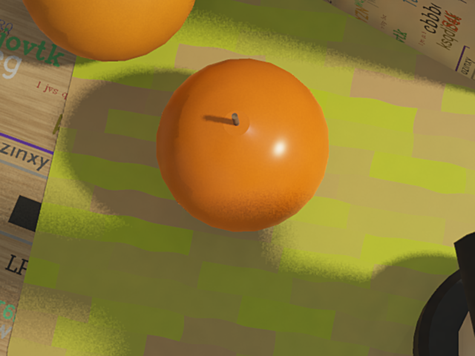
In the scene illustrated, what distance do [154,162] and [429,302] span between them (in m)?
0.143

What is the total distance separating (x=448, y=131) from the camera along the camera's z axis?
1.640ft

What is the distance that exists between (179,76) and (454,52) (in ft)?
0.420

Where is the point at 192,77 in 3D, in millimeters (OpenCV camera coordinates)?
(-19, -42, 459)

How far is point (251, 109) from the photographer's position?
0.438m

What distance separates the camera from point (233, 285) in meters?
0.491

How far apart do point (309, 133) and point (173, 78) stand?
0.317ft

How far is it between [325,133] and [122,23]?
98mm

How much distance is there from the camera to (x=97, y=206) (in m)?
0.504

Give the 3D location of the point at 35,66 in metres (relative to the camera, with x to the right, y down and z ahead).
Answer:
(-0.097, -0.054, 0.523)

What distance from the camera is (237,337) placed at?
486 mm

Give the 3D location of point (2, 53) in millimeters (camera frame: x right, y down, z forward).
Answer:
(-113, -60, 526)

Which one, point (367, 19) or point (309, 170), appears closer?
point (309, 170)

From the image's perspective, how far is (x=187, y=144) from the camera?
0.442m

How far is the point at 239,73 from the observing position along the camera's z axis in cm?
44.8

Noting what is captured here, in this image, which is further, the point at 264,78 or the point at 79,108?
the point at 79,108

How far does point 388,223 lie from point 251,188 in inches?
3.30

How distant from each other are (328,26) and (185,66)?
70 millimetres

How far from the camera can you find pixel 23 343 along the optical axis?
0.492 m

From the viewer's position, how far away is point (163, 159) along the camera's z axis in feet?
1.493
